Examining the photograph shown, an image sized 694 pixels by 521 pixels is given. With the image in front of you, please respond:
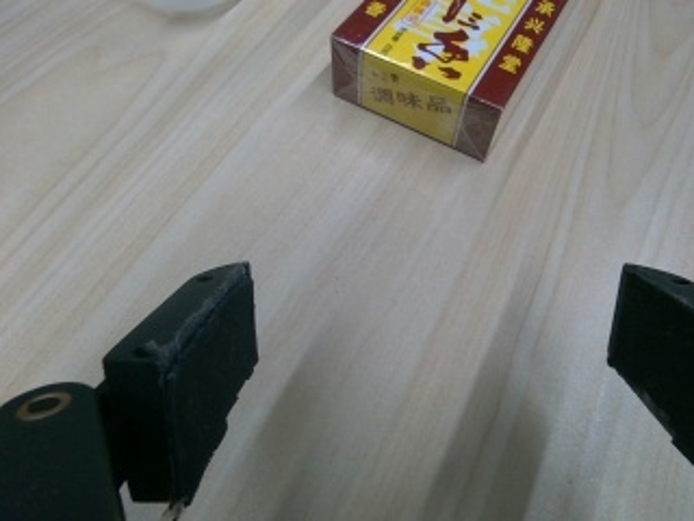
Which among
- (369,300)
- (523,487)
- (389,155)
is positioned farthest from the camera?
(389,155)

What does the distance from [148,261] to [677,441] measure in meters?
0.132

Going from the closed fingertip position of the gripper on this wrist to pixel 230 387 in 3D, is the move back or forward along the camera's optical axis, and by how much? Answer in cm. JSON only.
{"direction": "back", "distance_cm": 2.8}

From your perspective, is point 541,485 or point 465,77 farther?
point 465,77

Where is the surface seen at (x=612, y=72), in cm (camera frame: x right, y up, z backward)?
(10.2, 7.2, -17.0)

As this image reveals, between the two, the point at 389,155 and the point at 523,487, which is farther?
the point at 389,155

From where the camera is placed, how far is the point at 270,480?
112 mm

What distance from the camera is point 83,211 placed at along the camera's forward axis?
0.481ft

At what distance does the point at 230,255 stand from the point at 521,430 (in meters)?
0.092

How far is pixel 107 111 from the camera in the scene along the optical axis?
0.164m

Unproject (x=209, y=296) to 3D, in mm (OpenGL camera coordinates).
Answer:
(-22, -6, -79)

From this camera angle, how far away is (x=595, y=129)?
0.518 feet

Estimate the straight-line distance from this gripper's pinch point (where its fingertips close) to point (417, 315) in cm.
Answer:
1.8

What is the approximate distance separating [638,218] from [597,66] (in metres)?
0.069

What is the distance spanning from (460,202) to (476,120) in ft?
0.083

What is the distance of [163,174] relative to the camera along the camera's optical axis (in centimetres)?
15.2

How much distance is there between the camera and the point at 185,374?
0.224ft

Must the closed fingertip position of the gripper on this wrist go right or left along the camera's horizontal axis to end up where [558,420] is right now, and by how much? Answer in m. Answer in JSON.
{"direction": "right", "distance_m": 0.033}

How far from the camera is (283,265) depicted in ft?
0.449

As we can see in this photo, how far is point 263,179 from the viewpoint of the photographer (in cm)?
15.0

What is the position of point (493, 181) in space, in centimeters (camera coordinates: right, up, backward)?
(4.7, 2.6, -14.9)

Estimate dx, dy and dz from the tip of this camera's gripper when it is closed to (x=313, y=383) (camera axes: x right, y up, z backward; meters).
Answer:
(-0.029, -0.024, -0.010)

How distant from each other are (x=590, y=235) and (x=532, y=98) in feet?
0.189

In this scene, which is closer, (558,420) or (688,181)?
(558,420)

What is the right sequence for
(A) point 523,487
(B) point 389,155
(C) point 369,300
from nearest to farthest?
(A) point 523,487 → (C) point 369,300 → (B) point 389,155

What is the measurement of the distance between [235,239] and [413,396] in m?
0.067

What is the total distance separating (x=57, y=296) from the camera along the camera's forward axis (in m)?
0.134
